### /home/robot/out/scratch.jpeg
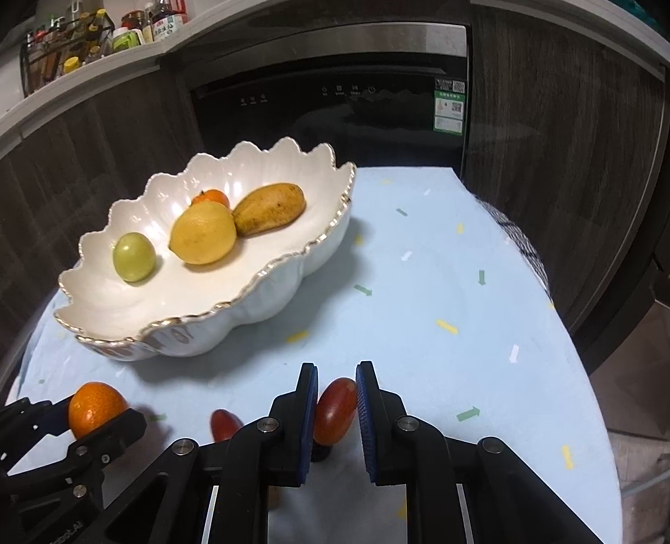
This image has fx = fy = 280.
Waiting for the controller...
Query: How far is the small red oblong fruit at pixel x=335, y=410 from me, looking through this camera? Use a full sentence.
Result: The small red oblong fruit at pixel x=335, y=410 lies at roughly 103 mm from the camera.
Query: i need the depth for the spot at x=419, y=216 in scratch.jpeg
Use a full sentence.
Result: The range from the camera to the spot at x=419, y=216 in scratch.jpeg is 267 mm.
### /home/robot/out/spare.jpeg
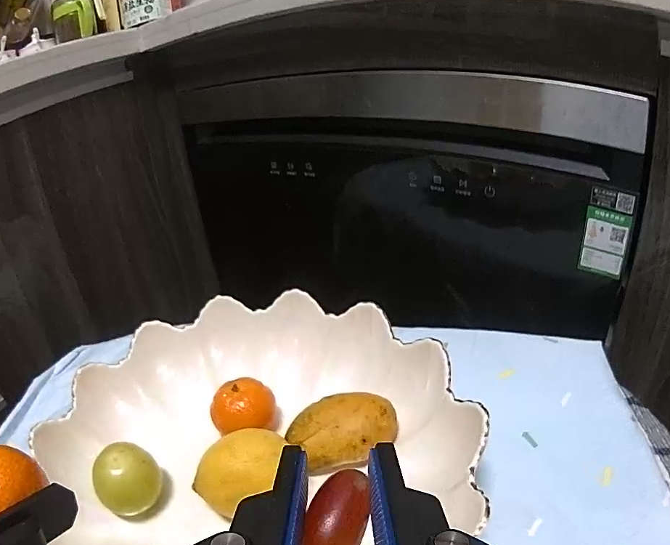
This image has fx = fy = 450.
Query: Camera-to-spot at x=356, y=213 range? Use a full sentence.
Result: The distance between the lens and the spot at x=356, y=213 is 522 mm.
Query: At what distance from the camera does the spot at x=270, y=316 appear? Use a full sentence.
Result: From the viewpoint of this photo, the spot at x=270, y=316 is 345 mm away.
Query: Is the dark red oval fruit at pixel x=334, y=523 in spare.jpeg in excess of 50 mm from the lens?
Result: yes
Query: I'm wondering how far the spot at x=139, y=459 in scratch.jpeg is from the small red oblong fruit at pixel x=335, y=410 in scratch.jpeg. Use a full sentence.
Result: The spot at x=139, y=459 in scratch.jpeg lies at a distance from the small red oblong fruit at pixel x=335, y=410 in scratch.jpeg of about 142 mm.
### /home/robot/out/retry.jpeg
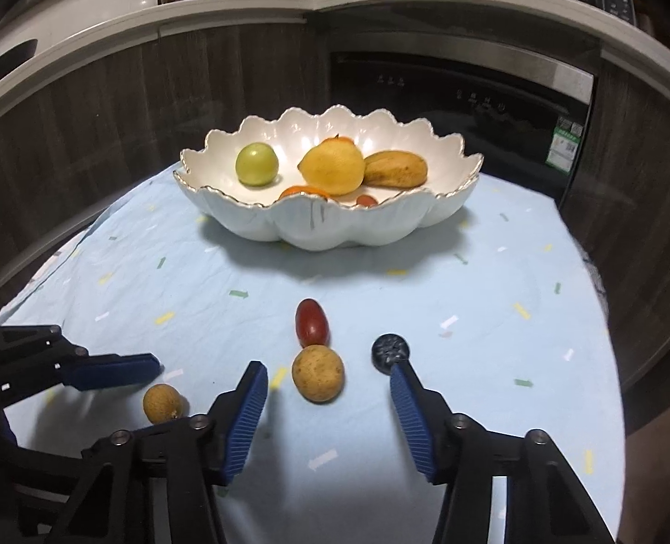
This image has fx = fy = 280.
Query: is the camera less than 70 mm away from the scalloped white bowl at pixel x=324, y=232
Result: no
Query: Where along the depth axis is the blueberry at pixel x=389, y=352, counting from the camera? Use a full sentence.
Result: The estimated depth of the blueberry at pixel x=389, y=352 from the camera is 142 mm.
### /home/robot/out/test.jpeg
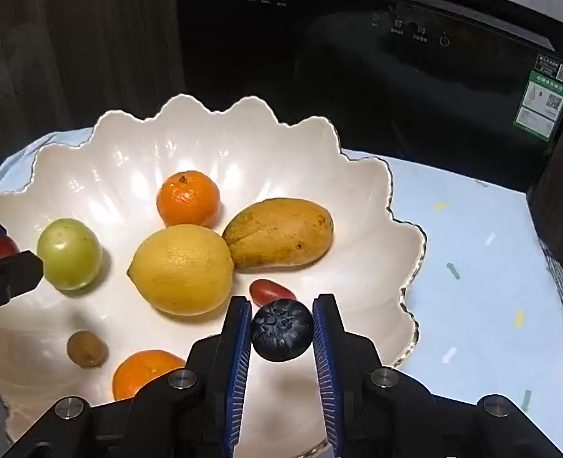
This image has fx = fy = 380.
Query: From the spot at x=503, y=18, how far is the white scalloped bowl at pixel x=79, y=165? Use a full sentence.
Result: The white scalloped bowl at pixel x=79, y=165 lies at a distance from the spot at x=503, y=18 of about 407 mm.
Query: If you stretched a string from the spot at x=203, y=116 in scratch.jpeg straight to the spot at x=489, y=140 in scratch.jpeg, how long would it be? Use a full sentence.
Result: distance from the spot at x=203, y=116 in scratch.jpeg to the spot at x=489, y=140 in scratch.jpeg is roughly 599 mm
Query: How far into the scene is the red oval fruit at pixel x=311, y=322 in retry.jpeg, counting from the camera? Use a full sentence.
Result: The range from the camera to the red oval fruit at pixel x=311, y=322 in retry.jpeg is 154 mm.
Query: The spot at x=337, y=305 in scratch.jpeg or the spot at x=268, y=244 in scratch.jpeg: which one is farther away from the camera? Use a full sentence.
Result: Of the spot at x=337, y=305 in scratch.jpeg and the spot at x=268, y=244 in scratch.jpeg, the more remote from the camera is the spot at x=268, y=244 in scratch.jpeg.
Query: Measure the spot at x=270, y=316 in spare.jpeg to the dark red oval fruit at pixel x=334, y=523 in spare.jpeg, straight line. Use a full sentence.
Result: A string stretched from the spot at x=270, y=316 in spare.jpeg to the dark red oval fruit at pixel x=334, y=523 in spare.jpeg would measure 253 mm.
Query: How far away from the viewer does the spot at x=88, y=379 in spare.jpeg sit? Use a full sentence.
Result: The distance from the camera to the spot at x=88, y=379 in spare.jpeg comes out to 287 mm.
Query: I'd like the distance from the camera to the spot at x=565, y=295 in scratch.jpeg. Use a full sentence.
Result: The spot at x=565, y=295 in scratch.jpeg appears at a camera distance of 409 mm.
